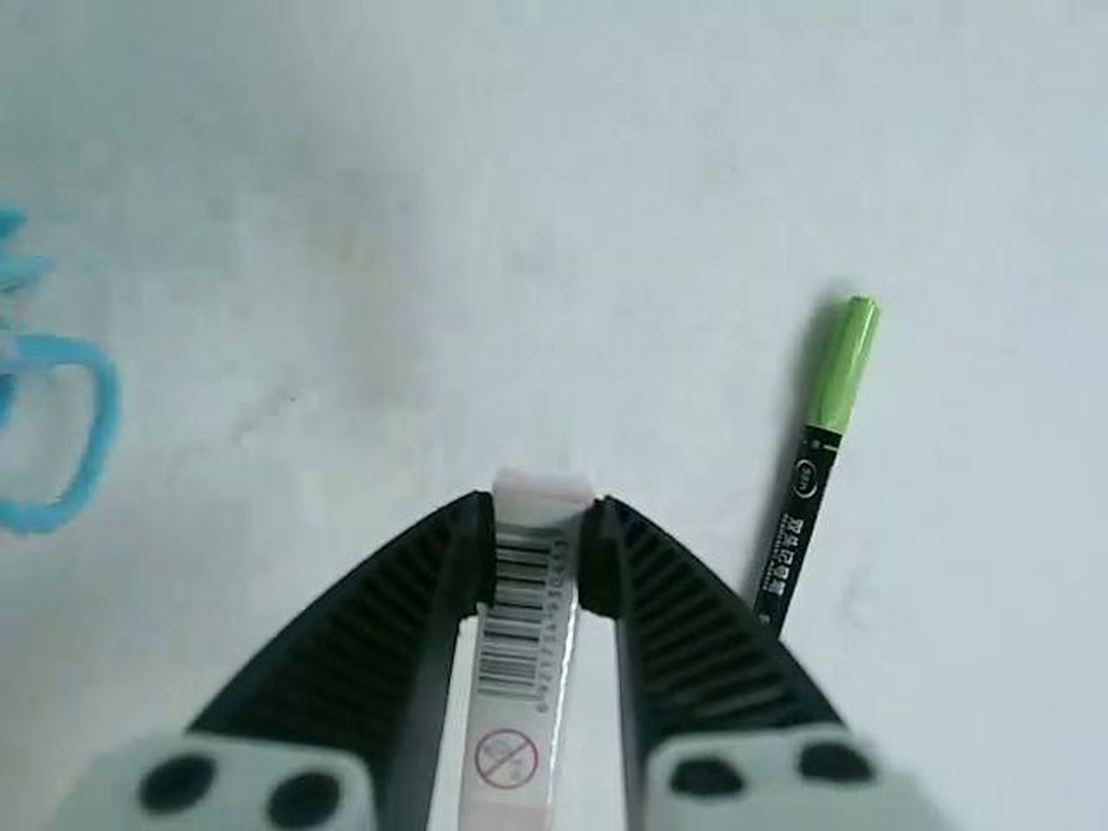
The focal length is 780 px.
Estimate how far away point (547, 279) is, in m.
0.237
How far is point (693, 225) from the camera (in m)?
0.241
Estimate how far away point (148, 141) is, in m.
0.220
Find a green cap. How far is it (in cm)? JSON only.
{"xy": [849, 350], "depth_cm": 23.8}
